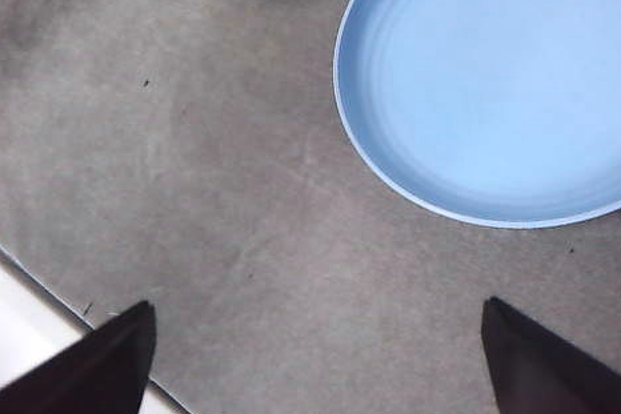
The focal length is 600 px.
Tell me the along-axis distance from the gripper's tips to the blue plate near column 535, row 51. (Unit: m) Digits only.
0.229
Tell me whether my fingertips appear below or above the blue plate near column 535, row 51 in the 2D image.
below
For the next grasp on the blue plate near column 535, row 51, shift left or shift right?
right
